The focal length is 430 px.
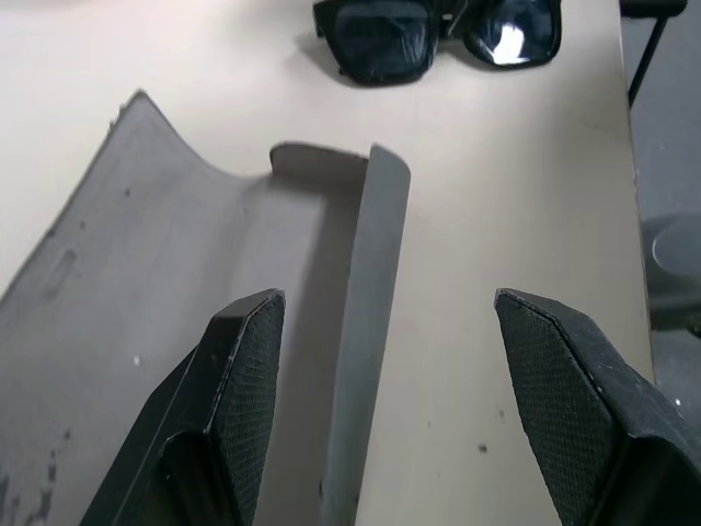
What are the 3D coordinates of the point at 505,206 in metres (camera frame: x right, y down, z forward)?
(0.068, -0.026, 0.190)

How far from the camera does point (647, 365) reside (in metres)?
0.153

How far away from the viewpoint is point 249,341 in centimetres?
7.7

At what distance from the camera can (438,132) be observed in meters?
0.215

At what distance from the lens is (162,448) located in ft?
0.186

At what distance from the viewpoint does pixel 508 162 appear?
0.204m

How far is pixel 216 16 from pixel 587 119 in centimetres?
22.3

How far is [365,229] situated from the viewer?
0.471 ft

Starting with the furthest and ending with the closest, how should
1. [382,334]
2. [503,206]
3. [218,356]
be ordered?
[503,206], [382,334], [218,356]

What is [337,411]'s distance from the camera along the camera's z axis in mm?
113

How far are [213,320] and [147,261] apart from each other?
11.4cm

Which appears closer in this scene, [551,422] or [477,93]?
[551,422]

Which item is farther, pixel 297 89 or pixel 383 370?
pixel 297 89

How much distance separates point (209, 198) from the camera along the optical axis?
193 millimetres

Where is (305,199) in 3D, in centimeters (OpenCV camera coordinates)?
(-2.1, -2.9, 19.2)

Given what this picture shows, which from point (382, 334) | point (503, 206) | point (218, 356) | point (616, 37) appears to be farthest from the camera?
point (616, 37)

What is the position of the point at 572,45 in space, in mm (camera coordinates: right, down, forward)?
(129, -129, 250)

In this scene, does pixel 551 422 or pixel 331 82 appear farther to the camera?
pixel 331 82

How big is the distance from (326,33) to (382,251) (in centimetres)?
14.9

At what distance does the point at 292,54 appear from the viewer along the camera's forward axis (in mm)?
245

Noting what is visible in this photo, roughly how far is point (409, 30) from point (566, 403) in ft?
0.702

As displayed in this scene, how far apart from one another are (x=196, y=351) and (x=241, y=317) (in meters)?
0.010

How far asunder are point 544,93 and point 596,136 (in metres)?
0.037
